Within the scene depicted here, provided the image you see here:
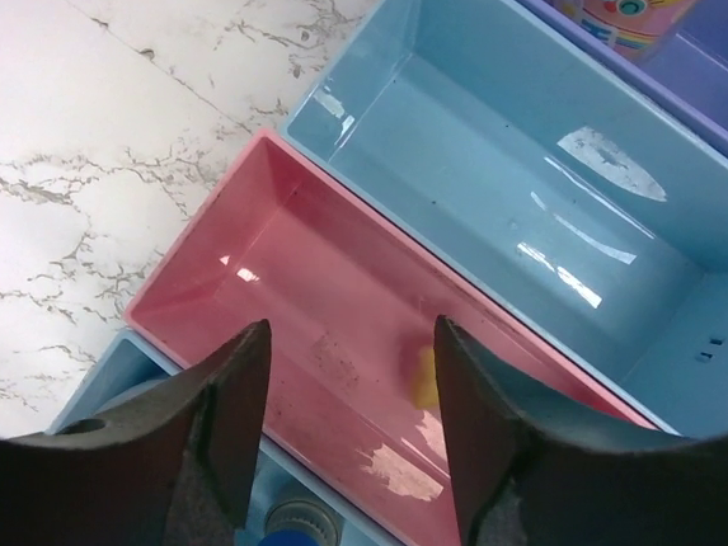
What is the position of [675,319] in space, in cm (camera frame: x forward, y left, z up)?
(20.7, -12.9, -1.9)

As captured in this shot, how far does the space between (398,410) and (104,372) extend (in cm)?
11.8

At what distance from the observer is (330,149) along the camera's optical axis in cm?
21.0

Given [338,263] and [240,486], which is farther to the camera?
[338,263]

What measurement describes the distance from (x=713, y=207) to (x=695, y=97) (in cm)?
7.1

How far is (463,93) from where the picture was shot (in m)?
0.21

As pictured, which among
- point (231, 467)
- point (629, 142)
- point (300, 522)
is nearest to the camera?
point (231, 467)

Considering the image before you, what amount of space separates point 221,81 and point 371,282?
0.370ft

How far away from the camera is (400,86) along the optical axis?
0.702 ft

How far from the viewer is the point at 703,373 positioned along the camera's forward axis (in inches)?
6.85

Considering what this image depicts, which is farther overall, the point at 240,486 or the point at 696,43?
the point at 696,43

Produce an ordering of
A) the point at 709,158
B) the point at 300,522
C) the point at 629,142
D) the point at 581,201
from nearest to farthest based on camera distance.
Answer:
the point at 709,158
the point at 629,142
the point at 300,522
the point at 581,201

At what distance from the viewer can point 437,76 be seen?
21.3cm

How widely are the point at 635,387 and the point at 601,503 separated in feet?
0.56

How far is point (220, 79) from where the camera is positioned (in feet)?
0.73

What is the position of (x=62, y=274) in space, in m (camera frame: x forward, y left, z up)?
(0.227, 0.140, -0.001)

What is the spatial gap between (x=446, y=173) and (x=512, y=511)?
159mm

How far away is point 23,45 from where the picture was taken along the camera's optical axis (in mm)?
226

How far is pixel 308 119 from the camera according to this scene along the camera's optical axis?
159 millimetres

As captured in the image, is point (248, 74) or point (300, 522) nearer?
point (300, 522)

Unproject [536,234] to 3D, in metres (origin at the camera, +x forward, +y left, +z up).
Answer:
(0.213, -0.074, 0.017)

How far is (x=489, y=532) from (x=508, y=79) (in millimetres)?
154

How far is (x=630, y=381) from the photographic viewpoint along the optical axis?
0.675 feet
